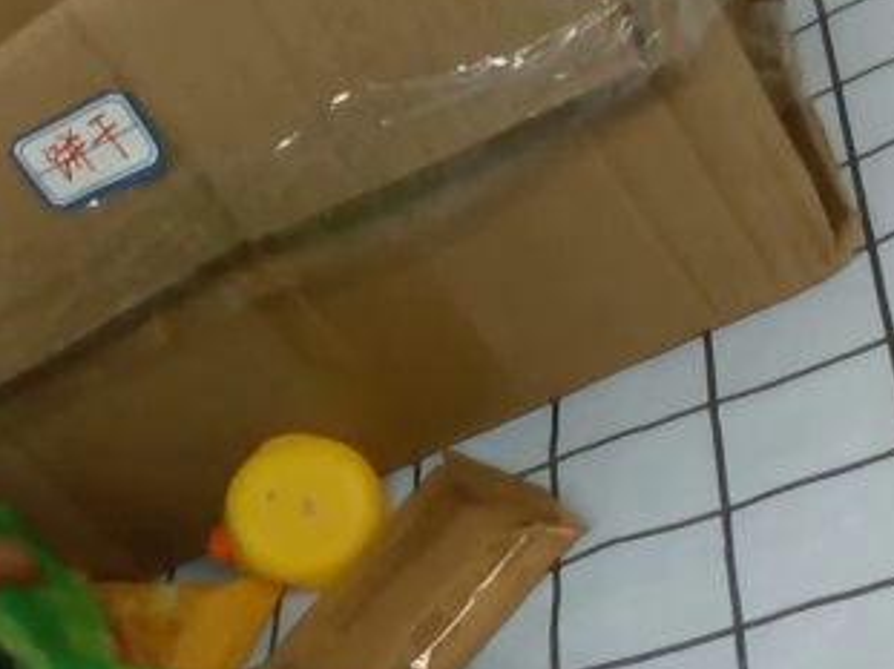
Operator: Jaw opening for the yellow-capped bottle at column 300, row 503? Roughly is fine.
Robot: That'd be about 2 inches.
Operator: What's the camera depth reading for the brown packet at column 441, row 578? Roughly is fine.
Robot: The depth is 19 inches.
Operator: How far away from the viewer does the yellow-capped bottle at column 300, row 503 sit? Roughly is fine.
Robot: 20 inches.
